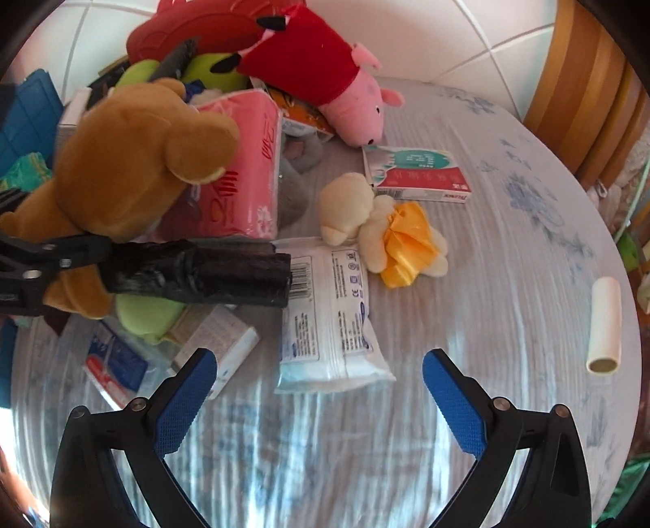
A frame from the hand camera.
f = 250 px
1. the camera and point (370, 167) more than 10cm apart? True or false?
true
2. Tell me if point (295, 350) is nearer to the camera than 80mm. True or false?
false
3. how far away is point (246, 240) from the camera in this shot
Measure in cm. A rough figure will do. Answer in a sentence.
The distance between the lens and point (246, 240) is 16cm.
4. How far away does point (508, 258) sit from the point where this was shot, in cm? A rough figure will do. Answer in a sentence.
Point (508, 258) is at a depth of 19cm.
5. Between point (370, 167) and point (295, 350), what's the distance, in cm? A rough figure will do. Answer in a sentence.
The segment joining point (370, 167) and point (295, 350) has a length of 18cm.
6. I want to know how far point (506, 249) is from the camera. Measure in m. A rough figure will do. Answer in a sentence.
The depth of point (506, 249) is 0.20m.
